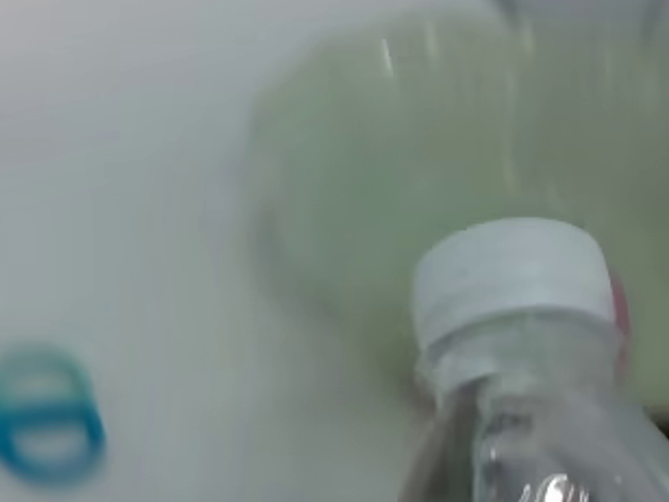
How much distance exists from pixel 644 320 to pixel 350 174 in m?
0.13

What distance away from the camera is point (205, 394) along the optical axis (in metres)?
0.46

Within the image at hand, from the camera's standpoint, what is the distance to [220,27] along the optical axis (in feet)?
2.16

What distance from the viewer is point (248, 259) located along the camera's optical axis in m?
0.52

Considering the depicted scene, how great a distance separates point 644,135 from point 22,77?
0.27 metres

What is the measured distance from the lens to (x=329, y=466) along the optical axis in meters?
0.44

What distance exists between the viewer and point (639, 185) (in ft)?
1.77

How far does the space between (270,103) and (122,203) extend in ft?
0.34

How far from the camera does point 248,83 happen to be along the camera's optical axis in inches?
24.56

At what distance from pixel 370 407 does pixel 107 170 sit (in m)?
0.17

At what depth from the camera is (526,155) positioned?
55.2cm

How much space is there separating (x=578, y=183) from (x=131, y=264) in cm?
18.7

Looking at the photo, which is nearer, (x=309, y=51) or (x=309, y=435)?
(x=309, y=435)

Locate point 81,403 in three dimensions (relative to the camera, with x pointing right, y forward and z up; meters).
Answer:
(-0.086, 0.443, -0.052)

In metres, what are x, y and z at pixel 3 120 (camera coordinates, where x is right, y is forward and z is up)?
(-0.143, 0.569, 0.056)

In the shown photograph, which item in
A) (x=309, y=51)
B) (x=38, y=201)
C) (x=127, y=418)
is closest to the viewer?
(x=127, y=418)

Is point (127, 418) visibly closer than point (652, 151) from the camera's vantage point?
Yes

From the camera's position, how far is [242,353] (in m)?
0.48

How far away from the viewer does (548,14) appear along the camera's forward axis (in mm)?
653

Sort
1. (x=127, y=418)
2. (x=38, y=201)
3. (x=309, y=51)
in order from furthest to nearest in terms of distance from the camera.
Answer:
1. (x=309, y=51)
2. (x=38, y=201)
3. (x=127, y=418)

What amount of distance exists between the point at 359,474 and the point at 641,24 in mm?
262

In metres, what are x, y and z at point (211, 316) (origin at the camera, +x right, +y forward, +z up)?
(-0.046, 0.491, -0.024)
